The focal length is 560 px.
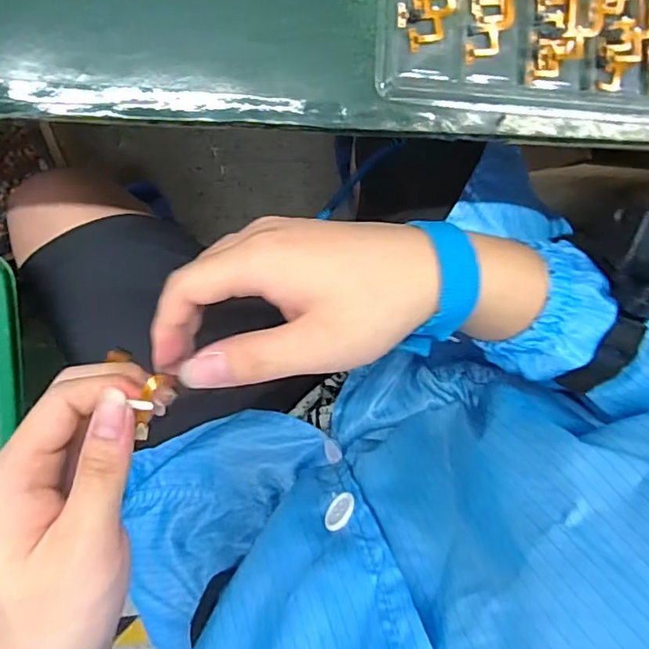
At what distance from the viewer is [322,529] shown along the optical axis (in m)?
0.31

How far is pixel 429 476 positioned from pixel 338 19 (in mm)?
263

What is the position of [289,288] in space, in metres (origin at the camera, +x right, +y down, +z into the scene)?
(-0.015, -0.017, 0.234)

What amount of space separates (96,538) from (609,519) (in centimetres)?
18.3

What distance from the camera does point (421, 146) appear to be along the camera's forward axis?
597mm

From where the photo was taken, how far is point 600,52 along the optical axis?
13.17 inches

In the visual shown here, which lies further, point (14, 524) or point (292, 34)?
point (292, 34)

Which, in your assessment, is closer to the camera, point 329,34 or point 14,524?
point 14,524

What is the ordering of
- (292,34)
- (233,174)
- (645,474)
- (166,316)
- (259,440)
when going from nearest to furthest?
(645,474)
(166,316)
(292,34)
(259,440)
(233,174)

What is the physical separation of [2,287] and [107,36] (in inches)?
9.41

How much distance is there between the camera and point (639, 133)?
0.35 metres

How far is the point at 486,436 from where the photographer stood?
27.0cm

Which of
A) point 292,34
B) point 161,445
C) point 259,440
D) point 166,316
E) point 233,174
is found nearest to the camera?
point 166,316

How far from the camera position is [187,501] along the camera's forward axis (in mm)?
434

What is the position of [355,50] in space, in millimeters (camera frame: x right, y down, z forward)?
(19, -166, 316)

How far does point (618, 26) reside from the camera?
1.100 feet

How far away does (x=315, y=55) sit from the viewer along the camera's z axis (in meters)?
0.32

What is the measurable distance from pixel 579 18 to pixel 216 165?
2.559 feet

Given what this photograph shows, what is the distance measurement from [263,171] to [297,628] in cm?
86.2

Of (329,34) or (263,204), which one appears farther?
(263,204)

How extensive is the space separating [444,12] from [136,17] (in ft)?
0.60

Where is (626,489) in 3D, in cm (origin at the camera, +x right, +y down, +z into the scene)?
(10.6, 5.5, 21.7)

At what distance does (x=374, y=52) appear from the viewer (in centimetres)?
31.6
